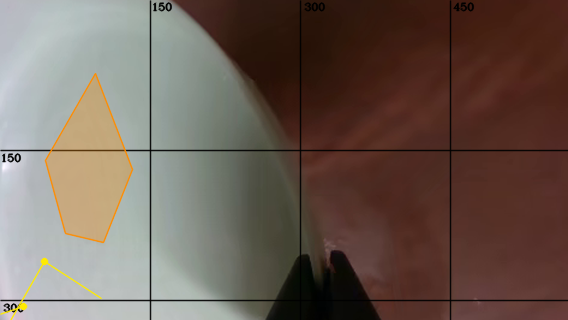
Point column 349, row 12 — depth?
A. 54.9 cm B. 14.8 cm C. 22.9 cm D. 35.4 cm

D

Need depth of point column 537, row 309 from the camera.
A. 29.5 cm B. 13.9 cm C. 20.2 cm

A

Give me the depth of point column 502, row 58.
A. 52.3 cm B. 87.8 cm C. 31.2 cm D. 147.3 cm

C

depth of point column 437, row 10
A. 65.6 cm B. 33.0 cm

B

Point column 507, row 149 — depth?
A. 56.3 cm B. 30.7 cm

B

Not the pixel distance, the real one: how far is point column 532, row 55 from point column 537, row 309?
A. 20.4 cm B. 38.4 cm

A

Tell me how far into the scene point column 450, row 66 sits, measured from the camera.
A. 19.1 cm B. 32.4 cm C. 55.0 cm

B

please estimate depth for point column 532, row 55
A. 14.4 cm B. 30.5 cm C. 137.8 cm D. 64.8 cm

B

